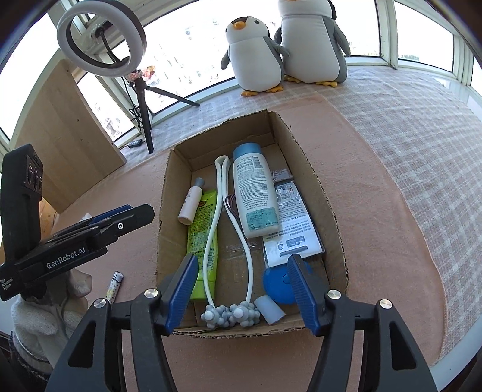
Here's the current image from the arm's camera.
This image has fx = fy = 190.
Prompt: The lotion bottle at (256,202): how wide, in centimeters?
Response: 4.5 cm.

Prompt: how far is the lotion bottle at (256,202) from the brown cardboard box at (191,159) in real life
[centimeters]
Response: 15.9 cm.

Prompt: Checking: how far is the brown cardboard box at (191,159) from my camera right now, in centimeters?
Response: 29.7 cm.

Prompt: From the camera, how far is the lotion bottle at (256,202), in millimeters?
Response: 198 mm.

